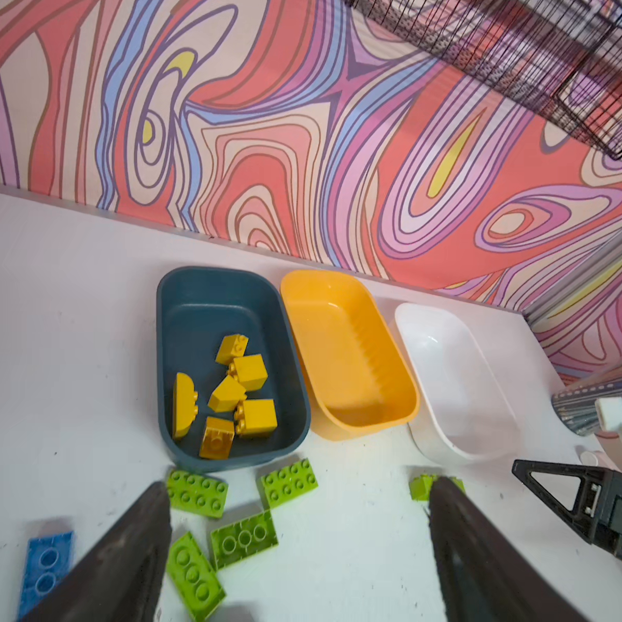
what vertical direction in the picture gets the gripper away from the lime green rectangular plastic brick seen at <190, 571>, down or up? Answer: Up
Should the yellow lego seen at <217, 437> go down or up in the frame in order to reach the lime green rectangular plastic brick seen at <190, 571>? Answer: Down
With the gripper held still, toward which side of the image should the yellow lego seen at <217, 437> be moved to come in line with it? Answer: Right
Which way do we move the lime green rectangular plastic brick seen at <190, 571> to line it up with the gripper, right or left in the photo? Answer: Right
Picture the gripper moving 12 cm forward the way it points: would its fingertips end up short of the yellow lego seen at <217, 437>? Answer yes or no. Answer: Yes
